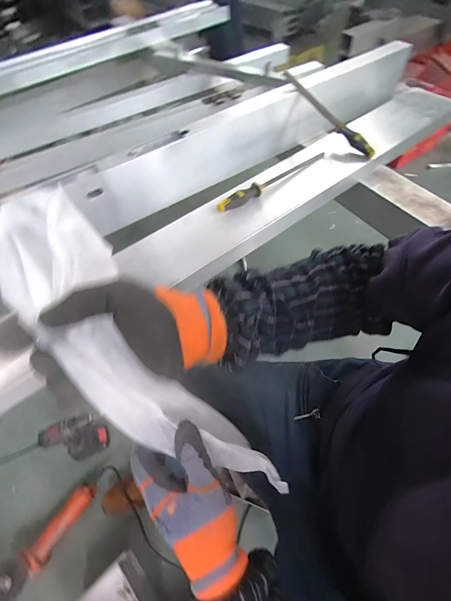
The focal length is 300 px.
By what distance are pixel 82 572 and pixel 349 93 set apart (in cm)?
164.5

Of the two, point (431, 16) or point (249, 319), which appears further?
point (431, 16)

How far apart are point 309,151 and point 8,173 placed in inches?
32.04

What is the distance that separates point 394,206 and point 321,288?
54.3cm

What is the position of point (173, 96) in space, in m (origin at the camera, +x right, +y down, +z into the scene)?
(-0.199, -0.779, 1.132)

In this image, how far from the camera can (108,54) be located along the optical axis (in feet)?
4.72

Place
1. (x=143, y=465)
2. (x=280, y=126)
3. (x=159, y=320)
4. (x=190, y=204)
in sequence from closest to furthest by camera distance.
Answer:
1. (x=159, y=320)
2. (x=143, y=465)
3. (x=280, y=126)
4. (x=190, y=204)

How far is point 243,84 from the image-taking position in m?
1.02

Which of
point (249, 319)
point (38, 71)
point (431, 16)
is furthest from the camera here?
point (431, 16)

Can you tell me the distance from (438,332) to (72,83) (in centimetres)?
194.7

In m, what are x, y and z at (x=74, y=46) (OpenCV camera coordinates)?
(-0.700, -1.181, 1.377)

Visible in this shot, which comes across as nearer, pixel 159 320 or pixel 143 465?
pixel 159 320

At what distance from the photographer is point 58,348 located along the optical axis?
23.8cm

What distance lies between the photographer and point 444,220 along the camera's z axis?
67.1 cm

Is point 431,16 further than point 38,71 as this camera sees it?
Yes

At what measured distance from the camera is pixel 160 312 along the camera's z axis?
0.785 feet

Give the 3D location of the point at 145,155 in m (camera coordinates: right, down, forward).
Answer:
(-0.176, -0.317, 0.653)

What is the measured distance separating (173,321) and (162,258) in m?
0.40

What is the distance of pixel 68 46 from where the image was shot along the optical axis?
1.37m

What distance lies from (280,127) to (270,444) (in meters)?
0.84

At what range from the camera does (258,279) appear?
0.30m

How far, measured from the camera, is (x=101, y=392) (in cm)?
25.6

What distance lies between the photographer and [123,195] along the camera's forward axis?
2.243ft
